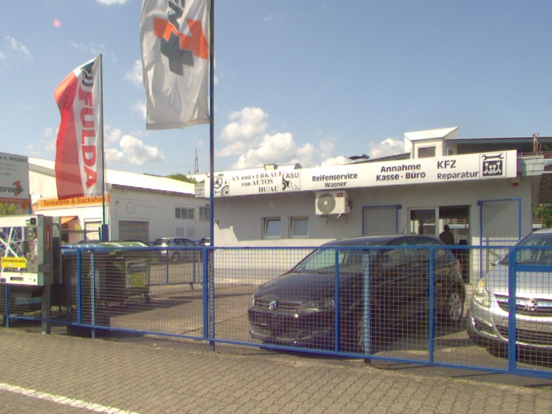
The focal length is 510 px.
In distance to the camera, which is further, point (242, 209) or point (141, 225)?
point (141, 225)

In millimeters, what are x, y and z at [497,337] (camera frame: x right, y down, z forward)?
(2322, 1325, 5484)

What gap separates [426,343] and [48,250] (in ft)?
18.3

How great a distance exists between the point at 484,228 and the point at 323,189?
432 centimetres

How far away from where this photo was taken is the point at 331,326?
5975 millimetres

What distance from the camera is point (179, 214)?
35.6 meters

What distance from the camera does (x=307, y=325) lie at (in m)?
5.60

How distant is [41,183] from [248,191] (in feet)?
71.0

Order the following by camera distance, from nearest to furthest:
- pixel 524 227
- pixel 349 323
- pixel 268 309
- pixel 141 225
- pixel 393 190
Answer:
pixel 349 323 < pixel 268 309 < pixel 524 227 < pixel 393 190 < pixel 141 225

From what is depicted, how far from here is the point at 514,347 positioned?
549 cm

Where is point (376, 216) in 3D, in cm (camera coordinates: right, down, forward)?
(284, 28, 1488)

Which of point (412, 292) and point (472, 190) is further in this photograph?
point (472, 190)

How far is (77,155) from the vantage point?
1241 cm

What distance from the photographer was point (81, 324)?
7.15 metres

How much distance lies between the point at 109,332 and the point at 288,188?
27.9 ft

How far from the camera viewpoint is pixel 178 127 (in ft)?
19.3

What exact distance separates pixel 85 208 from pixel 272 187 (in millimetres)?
18774

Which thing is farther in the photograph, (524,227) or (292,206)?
(292,206)

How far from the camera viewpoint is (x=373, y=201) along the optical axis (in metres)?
14.9

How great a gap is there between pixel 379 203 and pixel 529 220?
3742 mm

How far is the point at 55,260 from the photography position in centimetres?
755

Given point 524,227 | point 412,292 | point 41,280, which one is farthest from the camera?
point 524,227

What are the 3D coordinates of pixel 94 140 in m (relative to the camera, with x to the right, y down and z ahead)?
(-4.68, -1.66, 12.81)
